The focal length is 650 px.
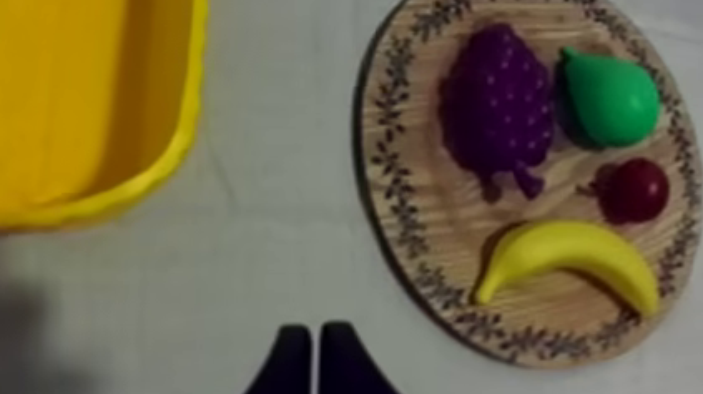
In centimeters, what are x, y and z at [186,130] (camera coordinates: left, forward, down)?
(8.0, 30.5, -3.2)

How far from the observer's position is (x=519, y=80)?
44.2cm

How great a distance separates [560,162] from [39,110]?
1.277 feet

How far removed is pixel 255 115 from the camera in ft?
1.42

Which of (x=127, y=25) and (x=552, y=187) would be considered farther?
(x=552, y=187)

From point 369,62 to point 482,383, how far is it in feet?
0.80

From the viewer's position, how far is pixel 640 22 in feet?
1.79

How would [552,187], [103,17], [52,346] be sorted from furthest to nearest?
[552,187], [103,17], [52,346]

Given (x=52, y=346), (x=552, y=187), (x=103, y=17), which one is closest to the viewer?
(x=52, y=346)

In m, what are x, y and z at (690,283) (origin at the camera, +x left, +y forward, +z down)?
(-0.291, 0.492, 0.073)

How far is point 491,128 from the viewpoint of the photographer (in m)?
0.44

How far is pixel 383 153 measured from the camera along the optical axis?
0.45 m

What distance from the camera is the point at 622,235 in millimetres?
484

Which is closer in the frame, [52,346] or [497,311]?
[52,346]

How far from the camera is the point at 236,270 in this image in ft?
1.33

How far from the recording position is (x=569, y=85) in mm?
501

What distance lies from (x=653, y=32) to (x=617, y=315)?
268 mm

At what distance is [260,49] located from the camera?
1.459ft

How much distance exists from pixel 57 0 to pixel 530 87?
0.34m

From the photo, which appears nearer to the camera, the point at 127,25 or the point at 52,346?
the point at 52,346

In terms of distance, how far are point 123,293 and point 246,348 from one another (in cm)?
8.5

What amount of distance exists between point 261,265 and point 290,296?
0.090 ft

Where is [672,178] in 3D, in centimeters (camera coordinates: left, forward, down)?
(-27.5, 50.2, -1.5)
